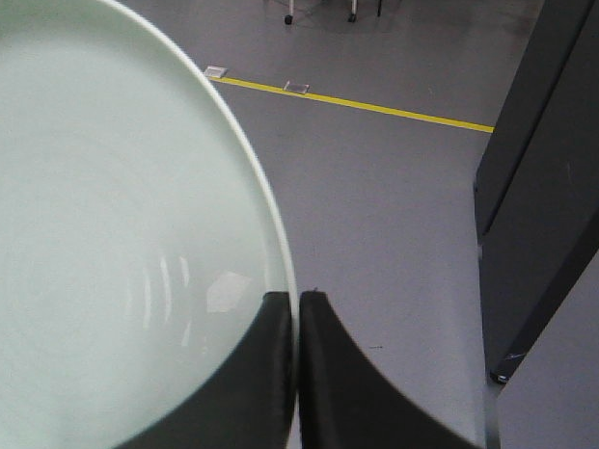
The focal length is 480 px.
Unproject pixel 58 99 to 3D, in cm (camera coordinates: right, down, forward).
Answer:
(-7.4, -3.8, 14.4)

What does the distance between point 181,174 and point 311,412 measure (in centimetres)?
8.1

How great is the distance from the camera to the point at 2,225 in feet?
0.503

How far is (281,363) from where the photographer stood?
0.280ft

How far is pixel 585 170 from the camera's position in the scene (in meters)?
0.920

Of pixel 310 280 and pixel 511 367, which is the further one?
pixel 310 280

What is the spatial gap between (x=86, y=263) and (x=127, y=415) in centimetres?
4.8

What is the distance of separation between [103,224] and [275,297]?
6.8 centimetres

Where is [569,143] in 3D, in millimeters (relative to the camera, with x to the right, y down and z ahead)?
(577, -175, 1021)

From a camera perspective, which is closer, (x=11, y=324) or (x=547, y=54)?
(x=11, y=324)

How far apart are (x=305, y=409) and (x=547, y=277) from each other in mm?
1030

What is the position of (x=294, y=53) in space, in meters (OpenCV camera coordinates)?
(-0.029, -0.999, 2.736)

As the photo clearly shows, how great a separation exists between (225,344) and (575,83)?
46.28 inches

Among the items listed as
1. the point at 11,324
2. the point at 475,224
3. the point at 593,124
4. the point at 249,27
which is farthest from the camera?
the point at 249,27

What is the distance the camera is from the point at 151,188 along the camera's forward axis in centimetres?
14.3

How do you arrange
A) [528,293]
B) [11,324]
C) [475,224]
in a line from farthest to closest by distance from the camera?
[475,224] → [528,293] → [11,324]

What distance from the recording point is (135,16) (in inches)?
4.89

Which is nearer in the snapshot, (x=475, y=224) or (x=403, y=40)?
(x=475, y=224)

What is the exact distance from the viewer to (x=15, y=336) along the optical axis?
15.6 centimetres

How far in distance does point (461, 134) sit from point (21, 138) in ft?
7.297

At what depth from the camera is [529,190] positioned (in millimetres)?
1223

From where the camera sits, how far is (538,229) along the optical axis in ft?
3.600

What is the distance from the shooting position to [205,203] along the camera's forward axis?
0.453ft
